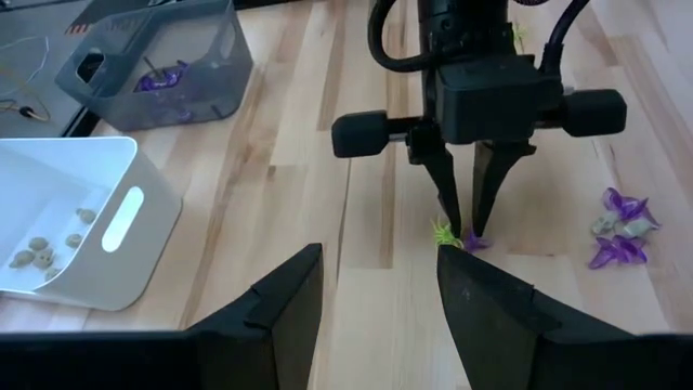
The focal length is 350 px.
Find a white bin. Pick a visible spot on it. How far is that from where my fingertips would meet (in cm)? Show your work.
Where the fingertips would meet: at (382, 259), depth ≈ 11.0 cm
White bin: at (66, 174), depth ≈ 37.2 cm
Forward = object depth - fingertip depth = 37.2 - 11.0 = 26.2 cm
Right of the fingertips ≈ -31.4 cm
Down from the fingertips ≈ -4.4 cm
Straight-line distance = √(forward² + right² + down²) = √(26.2² + (-31.4)² + (-4.4)²) = 41.1 cm
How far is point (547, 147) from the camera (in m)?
0.31
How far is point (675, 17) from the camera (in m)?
0.36
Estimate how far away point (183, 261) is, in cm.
32.1
